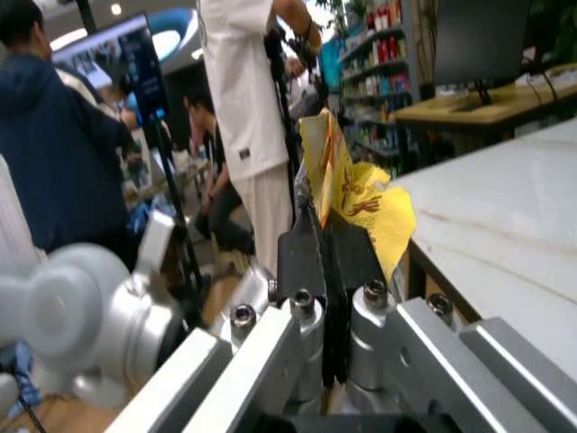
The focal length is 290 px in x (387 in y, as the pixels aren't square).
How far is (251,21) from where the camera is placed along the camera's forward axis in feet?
3.54

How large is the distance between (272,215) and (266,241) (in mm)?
103

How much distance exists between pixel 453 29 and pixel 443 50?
102 millimetres

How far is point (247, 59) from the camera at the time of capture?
1.17m

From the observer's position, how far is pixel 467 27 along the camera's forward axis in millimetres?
1411

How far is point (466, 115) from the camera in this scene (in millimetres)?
1407

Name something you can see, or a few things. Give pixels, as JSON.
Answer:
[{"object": "yellow wrapper", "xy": [356, 193]}]

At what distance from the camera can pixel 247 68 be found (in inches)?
46.37

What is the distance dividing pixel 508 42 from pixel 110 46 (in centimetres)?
234.5

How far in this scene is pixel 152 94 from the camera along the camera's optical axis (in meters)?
2.15

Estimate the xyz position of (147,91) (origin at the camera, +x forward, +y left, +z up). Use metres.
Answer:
(2.142, 0.996, 0.692)

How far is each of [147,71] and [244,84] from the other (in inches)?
50.89

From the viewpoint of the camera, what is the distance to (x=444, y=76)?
1.61 metres

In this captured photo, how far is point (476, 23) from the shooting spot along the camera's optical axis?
53.11 inches

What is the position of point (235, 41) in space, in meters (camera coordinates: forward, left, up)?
(1.139, 0.185, 0.516)
